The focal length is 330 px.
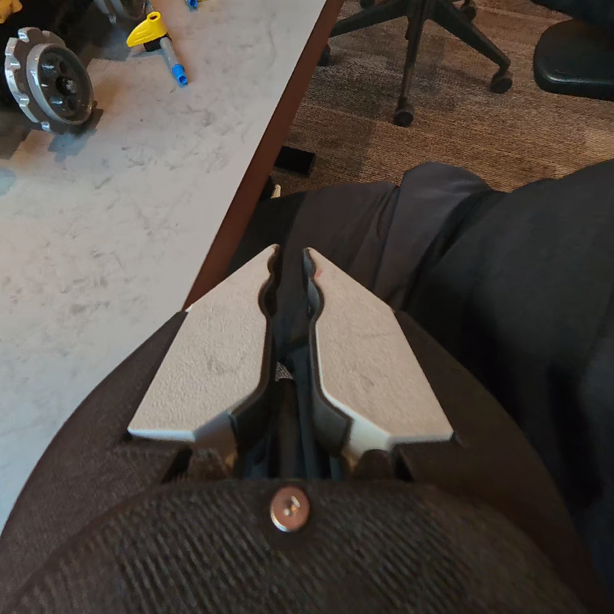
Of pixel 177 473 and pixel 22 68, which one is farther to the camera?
pixel 22 68

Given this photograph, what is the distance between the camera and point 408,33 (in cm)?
103.7

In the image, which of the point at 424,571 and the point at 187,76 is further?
the point at 187,76

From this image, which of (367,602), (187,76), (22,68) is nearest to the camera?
(367,602)

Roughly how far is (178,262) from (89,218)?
0.153ft

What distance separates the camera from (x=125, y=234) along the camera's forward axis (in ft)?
0.442

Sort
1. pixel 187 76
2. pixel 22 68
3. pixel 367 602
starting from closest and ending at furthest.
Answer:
pixel 367 602, pixel 22 68, pixel 187 76

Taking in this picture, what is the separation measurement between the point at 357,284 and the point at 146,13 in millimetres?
207

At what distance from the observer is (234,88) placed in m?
0.164

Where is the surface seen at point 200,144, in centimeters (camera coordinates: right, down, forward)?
(-5.2, -8.1, 15.1)

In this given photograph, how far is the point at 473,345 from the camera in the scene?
0.147 m

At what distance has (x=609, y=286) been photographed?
11.6 centimetres

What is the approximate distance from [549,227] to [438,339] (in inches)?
2.66

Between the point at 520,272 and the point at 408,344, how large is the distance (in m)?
0.088

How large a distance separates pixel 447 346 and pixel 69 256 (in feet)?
0.562

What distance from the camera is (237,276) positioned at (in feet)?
0.357

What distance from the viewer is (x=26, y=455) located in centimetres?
10.8

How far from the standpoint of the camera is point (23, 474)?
0.350 feet

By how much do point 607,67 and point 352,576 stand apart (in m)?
0.370

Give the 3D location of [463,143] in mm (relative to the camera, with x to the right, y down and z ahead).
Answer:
(505, -537, 1030)

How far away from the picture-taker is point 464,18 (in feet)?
3.185

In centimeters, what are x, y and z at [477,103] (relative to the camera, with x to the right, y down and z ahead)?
(58.5, -70.8, 108.7)
